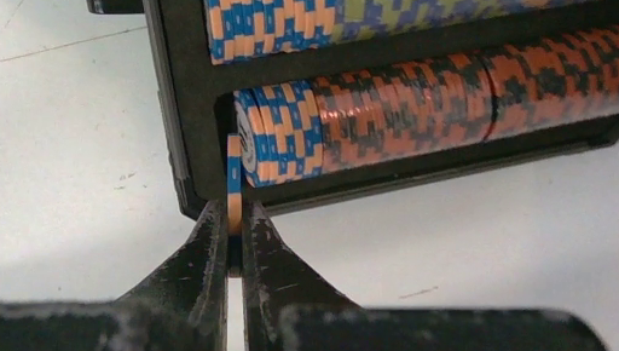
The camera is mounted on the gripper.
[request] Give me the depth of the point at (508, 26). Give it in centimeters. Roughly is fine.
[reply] 21 cm
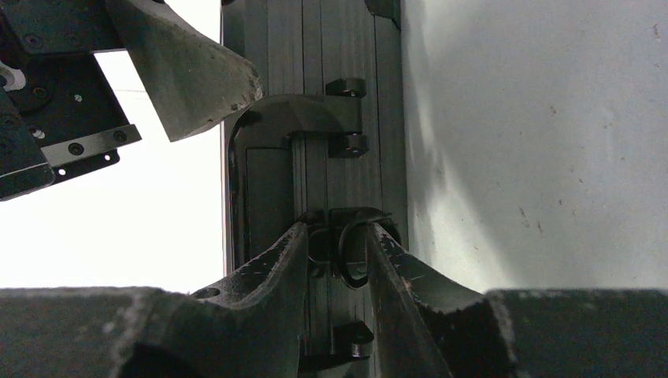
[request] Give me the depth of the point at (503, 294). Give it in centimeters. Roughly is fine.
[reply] 3 cm
